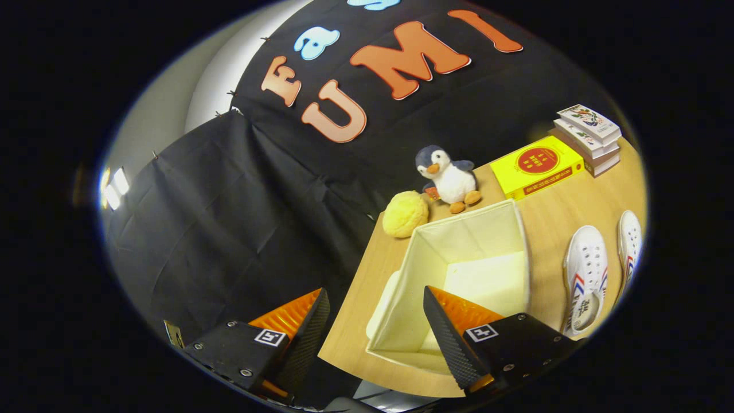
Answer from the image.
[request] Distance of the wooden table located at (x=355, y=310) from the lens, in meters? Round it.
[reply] Estimated at 0.49 meters.
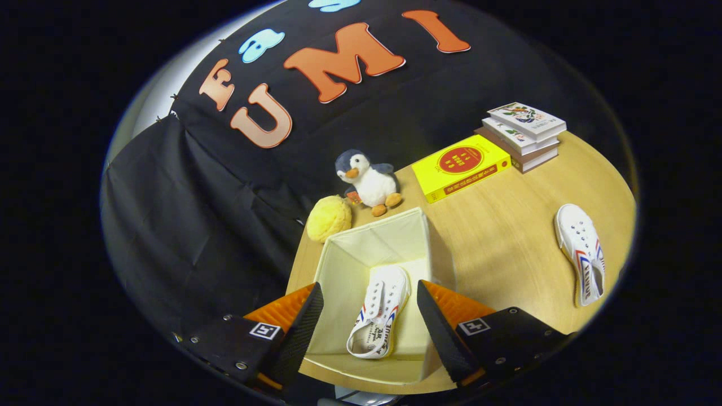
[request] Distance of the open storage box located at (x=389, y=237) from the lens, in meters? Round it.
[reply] Estimated at 0.31 meters.
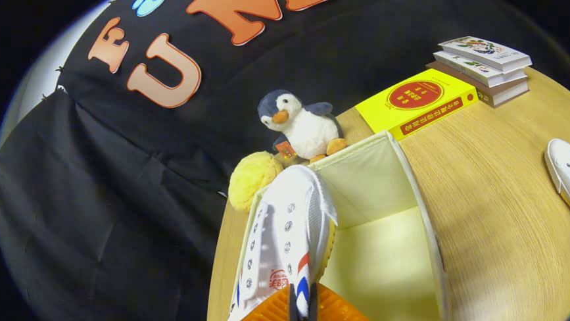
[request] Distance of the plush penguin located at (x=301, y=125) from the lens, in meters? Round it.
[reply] Estimated at 0.48 meters.
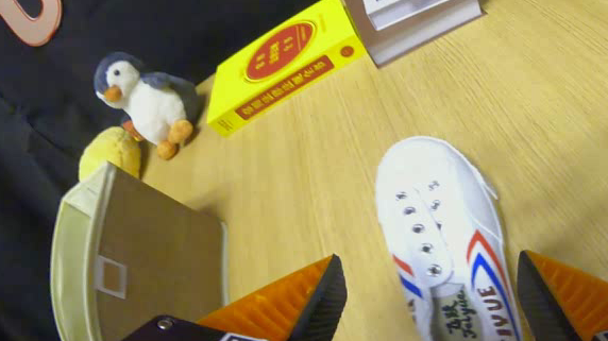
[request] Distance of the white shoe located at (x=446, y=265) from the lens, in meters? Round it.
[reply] Estimated at 0.19 meters.
